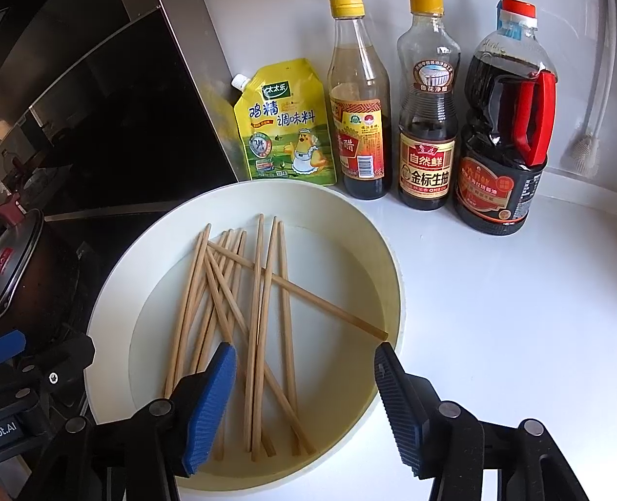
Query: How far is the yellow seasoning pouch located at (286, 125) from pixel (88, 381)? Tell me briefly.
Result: Roughly 368 millimeters.
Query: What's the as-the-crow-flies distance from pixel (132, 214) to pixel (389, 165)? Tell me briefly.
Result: Around 448 millimeters.
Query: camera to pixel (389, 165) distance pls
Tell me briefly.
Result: I'd say 343 millimeters.
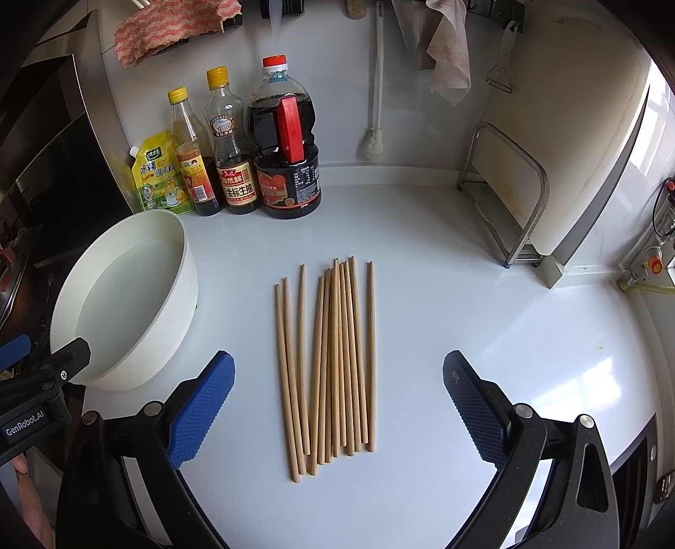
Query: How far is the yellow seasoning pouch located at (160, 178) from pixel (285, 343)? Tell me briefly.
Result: Roughly 417 millimeters.
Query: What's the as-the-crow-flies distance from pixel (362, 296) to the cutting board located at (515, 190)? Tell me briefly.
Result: Around 283 millimeters.
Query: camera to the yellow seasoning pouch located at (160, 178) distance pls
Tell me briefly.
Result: I'd say 390 millimeters.
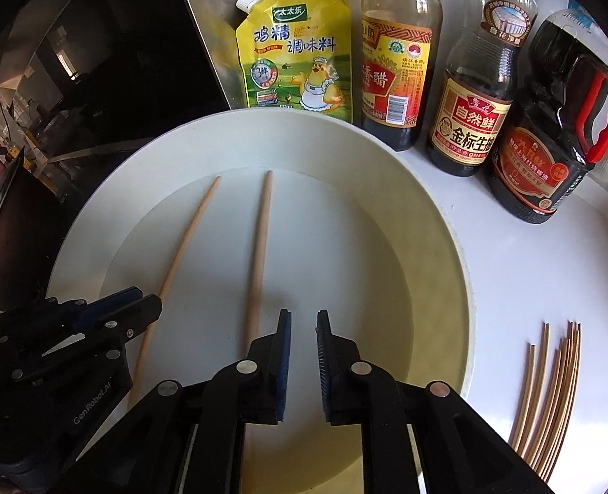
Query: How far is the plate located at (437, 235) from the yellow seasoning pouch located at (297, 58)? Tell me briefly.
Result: Roughly 229 millimeters.
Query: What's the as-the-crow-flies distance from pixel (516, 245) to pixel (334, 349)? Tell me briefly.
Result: Around 213 millimeters.
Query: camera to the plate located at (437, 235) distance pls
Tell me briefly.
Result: I'd say 113 millimeters.
